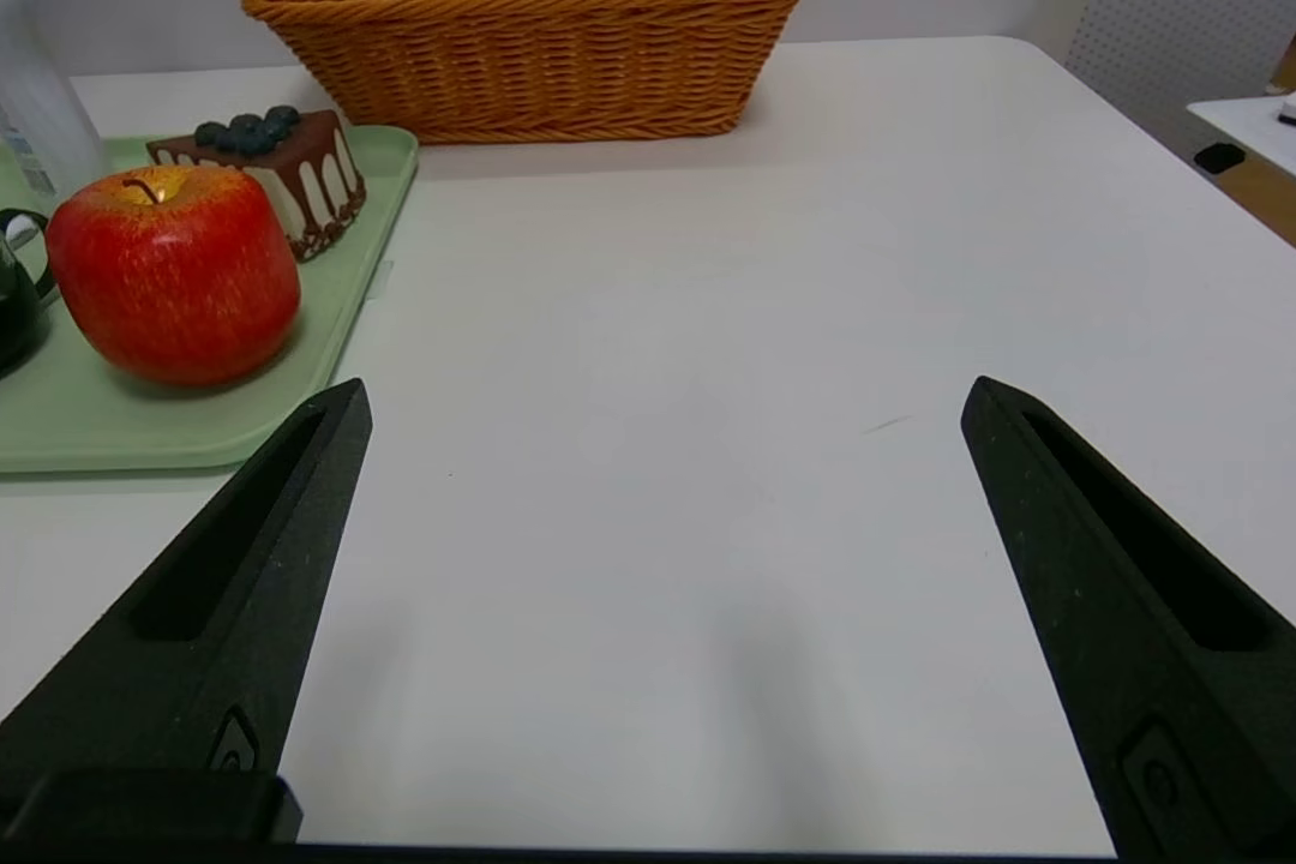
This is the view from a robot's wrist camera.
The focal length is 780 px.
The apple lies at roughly 24.5 cm from the camera.
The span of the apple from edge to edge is 7.3 cm.
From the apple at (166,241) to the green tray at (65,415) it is 8.7 cm.
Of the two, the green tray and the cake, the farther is the cake.
